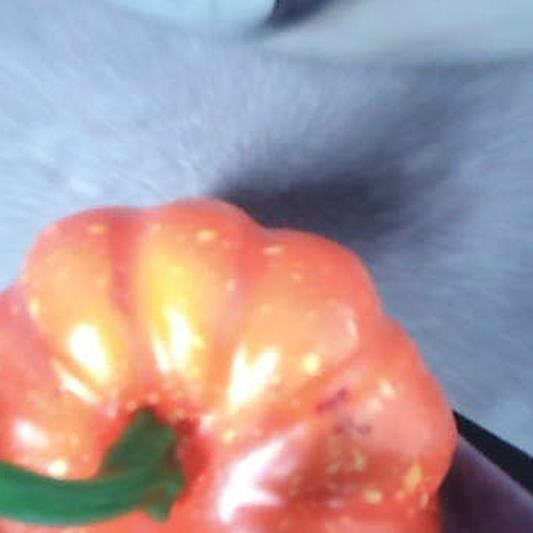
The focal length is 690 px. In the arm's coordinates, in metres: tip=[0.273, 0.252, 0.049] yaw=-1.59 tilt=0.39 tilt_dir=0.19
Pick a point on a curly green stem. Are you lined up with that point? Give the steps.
Curly green stem: pixel (77, 484)
Going straight down, the gripper lands at: (188, 410)
Error right in the picture: about -0.008 m
Error up in the picture: about 0.002 m
Picture right, in the arm's axes = (cos(yaw), sin(yaw)) = (cos(-1.59), sin(-1.59)) = (-0.019, -1.000)
Picture up, in the arm's axes = (-sin(yaw), cos(yaw)) = (1.000, -0.019)
Move = error right * picture right + error up * picture up = -0.008 * (-0.019, -1.000) + 0.002 * (1.000, -0.019) = (0.002, 0.008) m
Target = tip + move = (0.273, 0.252) + (0.002, 0.008) = (0.275, 0.260) m
Length of the move = sqrt(0.002^2 + 0.008^2) = 0.008 m
Lined up (within 0.02 m)? 0.008 < 0.02, so yes
